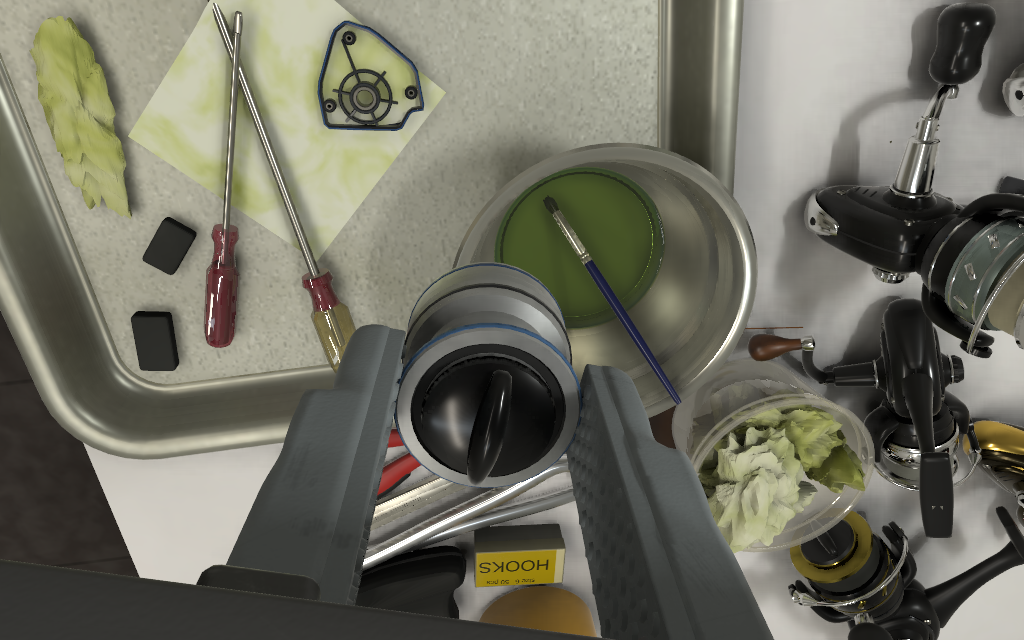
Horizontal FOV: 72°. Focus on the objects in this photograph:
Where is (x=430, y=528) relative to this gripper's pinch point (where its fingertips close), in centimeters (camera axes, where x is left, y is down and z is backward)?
(4.1, 10.4, -25.2)

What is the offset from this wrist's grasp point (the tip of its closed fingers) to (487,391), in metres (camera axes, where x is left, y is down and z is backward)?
(-0.001, -0.001, 0.020)

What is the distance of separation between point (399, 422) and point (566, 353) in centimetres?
4.1

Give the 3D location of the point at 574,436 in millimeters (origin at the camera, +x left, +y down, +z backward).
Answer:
(-13, 24, -146)

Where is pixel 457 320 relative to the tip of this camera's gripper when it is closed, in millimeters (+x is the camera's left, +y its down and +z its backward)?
(7, -14, 0)

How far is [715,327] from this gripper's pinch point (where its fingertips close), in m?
0.19

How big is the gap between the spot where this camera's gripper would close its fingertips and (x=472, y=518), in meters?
0.29

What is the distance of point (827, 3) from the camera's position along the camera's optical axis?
1.027ft

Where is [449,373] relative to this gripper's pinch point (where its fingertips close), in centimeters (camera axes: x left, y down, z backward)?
(0.7, -0.4, 1.7)

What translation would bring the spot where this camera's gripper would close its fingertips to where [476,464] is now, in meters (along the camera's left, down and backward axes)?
(0.002, 0.013, 0.017)

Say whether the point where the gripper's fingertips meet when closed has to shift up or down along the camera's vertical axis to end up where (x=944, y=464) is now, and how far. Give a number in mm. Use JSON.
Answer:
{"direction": "down", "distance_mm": 51}

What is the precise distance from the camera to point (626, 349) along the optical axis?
0.34m

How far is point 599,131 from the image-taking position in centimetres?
32.5

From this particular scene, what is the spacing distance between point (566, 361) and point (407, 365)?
0.102 ft

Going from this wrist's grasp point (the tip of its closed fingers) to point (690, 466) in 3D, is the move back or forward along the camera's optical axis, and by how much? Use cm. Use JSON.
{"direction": "back", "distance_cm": 3.2}

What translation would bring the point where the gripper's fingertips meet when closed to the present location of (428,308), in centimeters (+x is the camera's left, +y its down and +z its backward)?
(1.3, -1.7, -0.3)

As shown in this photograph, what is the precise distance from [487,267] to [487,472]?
0.164 ft

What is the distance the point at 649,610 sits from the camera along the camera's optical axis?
0.303 ft

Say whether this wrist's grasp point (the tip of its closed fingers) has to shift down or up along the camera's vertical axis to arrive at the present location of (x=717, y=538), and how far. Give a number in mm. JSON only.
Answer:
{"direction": "down", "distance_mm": 18}

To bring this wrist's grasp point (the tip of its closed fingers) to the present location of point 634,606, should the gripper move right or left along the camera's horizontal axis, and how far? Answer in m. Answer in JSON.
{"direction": "right", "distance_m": 0.022}
